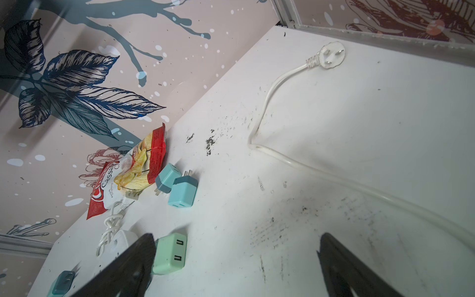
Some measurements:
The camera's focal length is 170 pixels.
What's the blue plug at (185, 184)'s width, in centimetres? The real-world width of the blue plug at (185, 184) is close to 4.3 cm.
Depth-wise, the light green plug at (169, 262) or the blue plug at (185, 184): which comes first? Comparing how far the light green plug at (169, 262) and the blue plug at (185, 184) are from the camera, the nearer is the light green plug.
